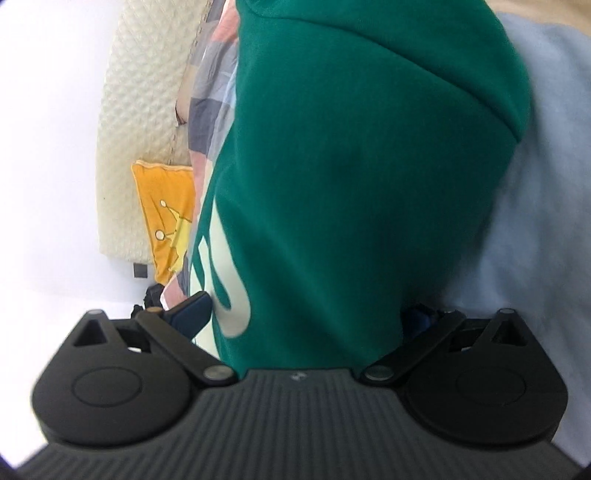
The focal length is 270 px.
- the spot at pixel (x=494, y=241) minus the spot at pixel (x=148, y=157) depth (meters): -0.914
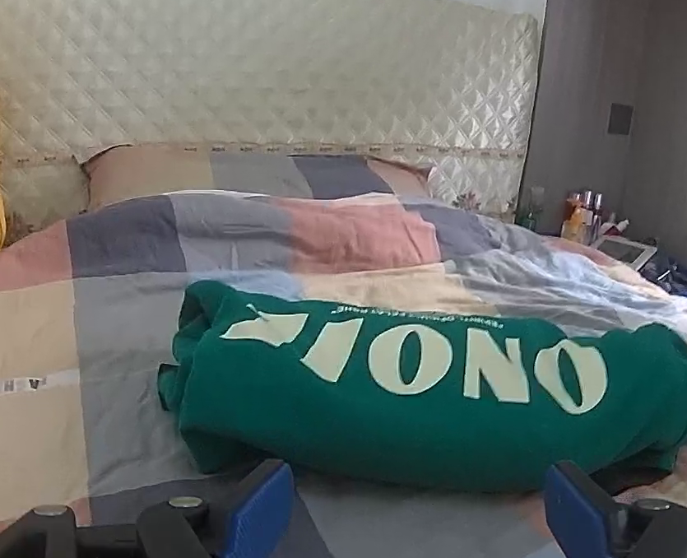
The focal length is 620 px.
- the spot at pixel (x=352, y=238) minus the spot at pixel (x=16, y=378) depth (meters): 0.412
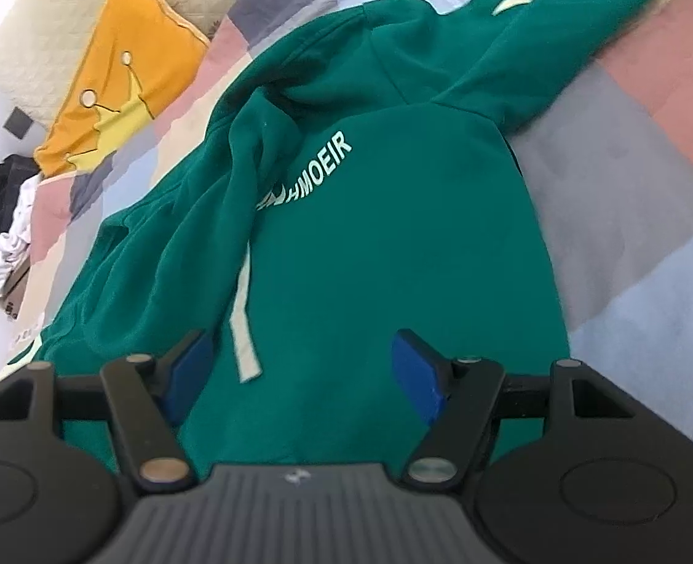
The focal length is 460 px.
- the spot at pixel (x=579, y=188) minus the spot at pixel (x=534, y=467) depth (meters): 0.184
